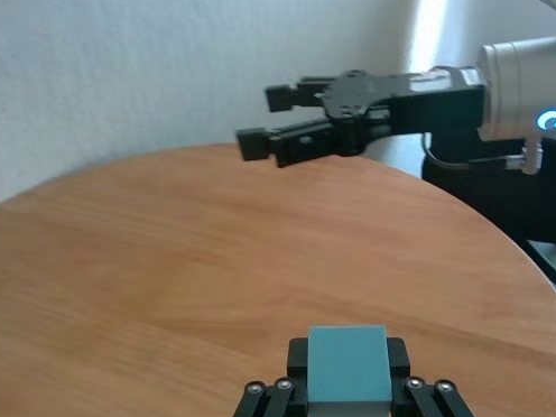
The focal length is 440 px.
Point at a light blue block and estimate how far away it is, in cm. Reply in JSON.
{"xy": [349, 364], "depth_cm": 15.4}
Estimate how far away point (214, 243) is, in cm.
41.7
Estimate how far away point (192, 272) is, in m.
0.387
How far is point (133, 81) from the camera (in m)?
0.548
